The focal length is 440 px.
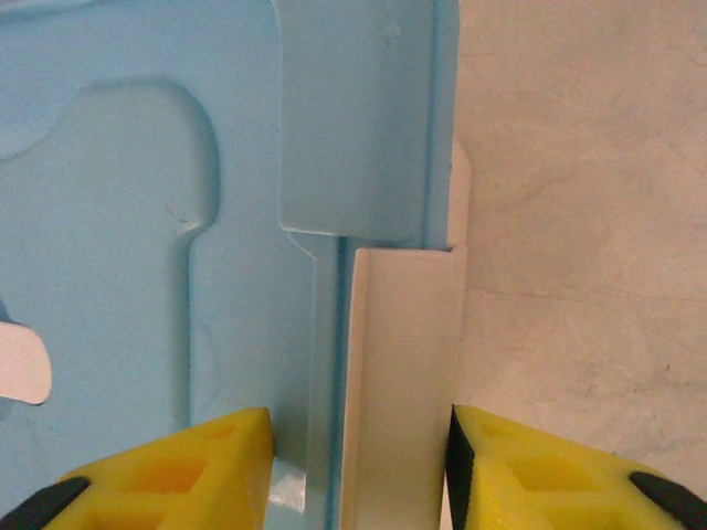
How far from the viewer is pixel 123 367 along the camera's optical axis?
114mm

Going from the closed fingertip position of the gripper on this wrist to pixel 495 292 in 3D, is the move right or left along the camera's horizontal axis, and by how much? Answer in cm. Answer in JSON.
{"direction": "right", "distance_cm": 8.0}

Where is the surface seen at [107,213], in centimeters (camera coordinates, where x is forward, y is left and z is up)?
(11.2, 6.2, 1.4)

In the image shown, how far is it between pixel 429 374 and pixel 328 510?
0.037 m

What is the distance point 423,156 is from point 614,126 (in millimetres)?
181

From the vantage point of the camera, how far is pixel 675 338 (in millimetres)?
204

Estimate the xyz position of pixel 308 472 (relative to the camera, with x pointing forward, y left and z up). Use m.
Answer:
(0.088, 0.008, -0.042)

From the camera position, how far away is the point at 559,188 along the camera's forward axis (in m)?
0.220

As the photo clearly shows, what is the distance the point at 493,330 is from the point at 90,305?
0.648ft

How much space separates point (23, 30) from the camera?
119mm

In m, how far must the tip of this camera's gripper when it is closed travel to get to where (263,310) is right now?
0.032

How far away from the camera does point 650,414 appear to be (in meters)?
0.212

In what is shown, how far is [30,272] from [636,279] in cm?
24.8

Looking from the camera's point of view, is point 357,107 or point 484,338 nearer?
point 357,107

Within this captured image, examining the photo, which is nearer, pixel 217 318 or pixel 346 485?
pixel 346 485

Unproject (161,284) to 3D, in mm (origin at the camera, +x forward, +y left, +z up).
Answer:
(107, 46, -4)

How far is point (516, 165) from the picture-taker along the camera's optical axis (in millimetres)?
228

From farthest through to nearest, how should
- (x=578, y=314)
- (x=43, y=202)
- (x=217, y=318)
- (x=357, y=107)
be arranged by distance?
(x=578, y=314)
(x=43, y=202)
(x=217, y=318)
(x=357, y=107)

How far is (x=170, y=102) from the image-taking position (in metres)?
0.101

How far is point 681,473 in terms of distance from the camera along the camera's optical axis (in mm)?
209

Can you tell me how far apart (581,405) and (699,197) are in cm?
11.5

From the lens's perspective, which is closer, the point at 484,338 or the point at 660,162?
the point at 660,162

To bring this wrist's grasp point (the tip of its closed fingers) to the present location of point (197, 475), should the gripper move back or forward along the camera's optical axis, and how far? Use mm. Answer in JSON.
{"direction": "back", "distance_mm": 24}

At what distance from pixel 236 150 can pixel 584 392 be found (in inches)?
8.51

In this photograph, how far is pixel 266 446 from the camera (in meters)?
0.087

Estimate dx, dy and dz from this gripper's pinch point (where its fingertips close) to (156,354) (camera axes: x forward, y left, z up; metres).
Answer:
(0.016, 0.050, 0.013)

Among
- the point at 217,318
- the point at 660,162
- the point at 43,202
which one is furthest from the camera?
the point at 660,162
